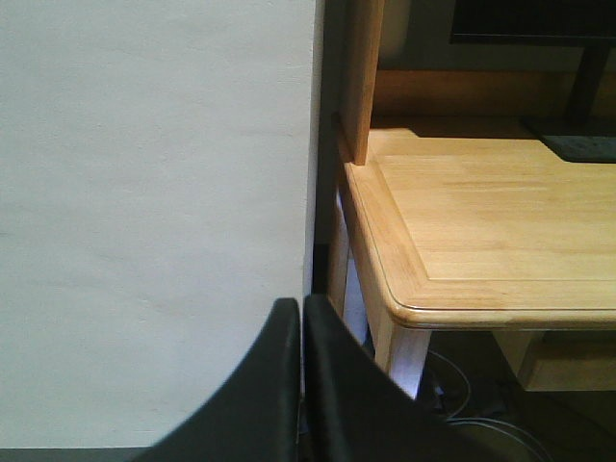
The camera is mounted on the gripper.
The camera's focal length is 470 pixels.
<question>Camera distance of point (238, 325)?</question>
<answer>About 30.4 in</answer>
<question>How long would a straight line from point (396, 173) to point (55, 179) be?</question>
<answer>About 18.3 in</answer>
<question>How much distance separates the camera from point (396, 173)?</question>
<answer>About 25.7 in</answer>
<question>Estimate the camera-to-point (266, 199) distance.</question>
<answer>About 24.8 in</answer>
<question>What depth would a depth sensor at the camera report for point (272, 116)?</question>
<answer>About 24.6 in</answer>
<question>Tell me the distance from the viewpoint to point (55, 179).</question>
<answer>About 25.9 in</answer>
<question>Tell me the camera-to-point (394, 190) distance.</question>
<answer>About 23.9 in</answer>
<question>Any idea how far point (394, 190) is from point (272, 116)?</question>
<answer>About 7.2 in</answer>
